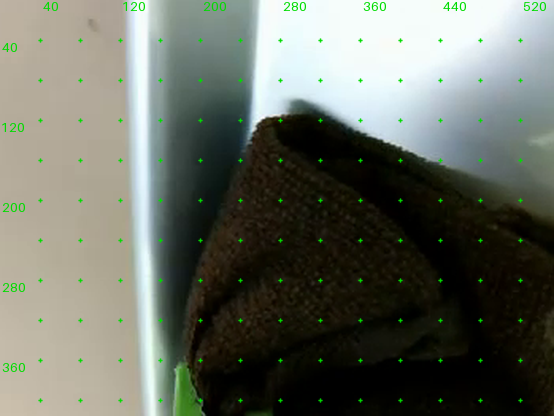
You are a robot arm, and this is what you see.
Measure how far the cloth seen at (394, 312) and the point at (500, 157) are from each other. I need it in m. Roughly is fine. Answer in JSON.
{"answer_m": 0.04}

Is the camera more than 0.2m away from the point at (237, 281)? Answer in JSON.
{"answer": false}

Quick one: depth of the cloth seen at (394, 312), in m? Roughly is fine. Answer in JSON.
{"answer_m": 0.11}

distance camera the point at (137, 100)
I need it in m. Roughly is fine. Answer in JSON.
{"answer_m": 0.11}

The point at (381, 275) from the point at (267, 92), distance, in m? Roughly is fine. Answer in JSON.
{"answer_m": 0.05}

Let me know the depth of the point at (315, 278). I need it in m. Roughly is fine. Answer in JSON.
{"answer_m": 0.11}

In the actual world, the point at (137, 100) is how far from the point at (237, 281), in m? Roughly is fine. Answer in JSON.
{"answer_m": 0.04}

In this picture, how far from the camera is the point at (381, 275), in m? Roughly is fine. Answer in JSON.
{"answer_m": 0.11}

